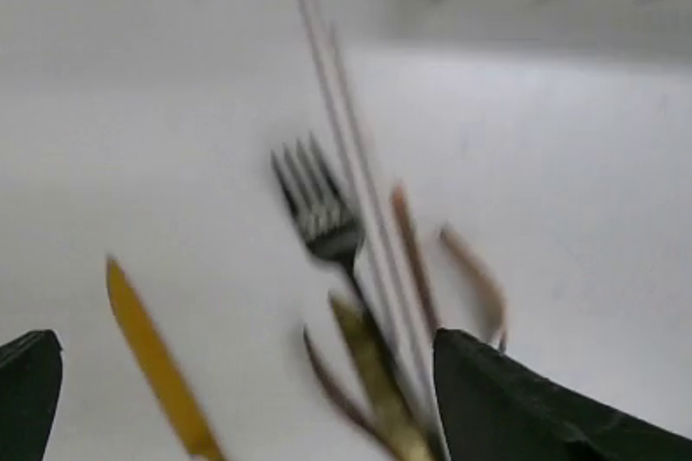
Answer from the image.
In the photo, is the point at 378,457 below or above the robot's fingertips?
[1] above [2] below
[2]
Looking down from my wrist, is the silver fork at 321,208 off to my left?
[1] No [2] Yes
[1]
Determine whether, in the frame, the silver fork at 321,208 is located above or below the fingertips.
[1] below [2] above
[2]
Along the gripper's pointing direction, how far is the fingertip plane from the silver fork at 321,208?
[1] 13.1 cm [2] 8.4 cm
[1]
